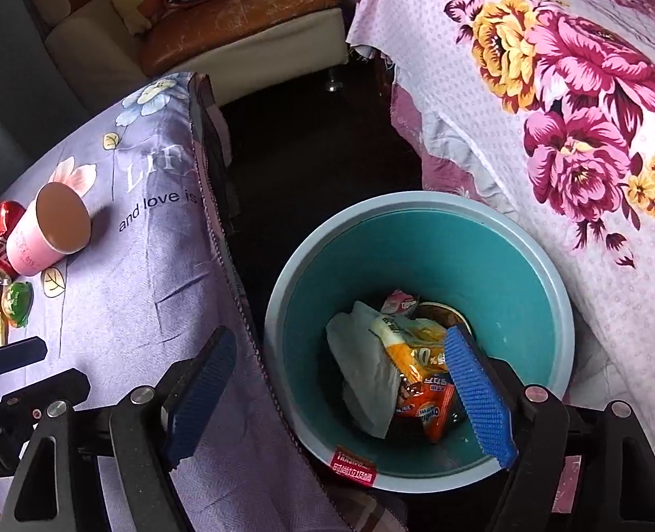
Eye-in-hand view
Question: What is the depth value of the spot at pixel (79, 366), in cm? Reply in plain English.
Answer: Estimated at 19.1 cm.

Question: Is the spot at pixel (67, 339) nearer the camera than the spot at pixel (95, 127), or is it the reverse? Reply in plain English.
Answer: Should be the spot at pixel (67, 339).

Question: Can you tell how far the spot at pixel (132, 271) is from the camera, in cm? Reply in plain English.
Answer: It's 22.0 cm away.

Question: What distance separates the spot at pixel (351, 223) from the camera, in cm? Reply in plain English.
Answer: Maybe 27.1 cm.

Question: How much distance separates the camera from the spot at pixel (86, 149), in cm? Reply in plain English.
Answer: Roughly 33.8 cm.

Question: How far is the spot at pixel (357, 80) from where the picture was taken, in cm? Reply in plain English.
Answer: Close to 109.8 cm.

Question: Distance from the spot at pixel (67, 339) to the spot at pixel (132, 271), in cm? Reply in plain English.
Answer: Roughly 9.0 cm.

